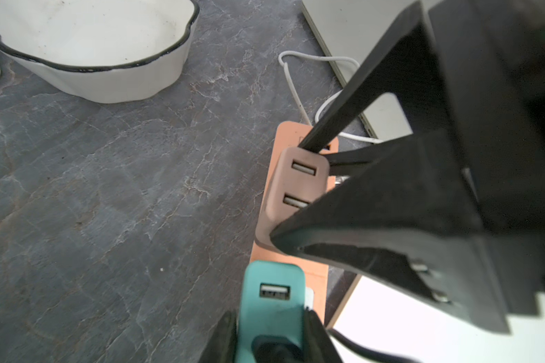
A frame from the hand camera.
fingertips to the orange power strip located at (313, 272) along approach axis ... 4 cm
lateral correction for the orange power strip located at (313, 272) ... right
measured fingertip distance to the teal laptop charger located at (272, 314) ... 1 cm
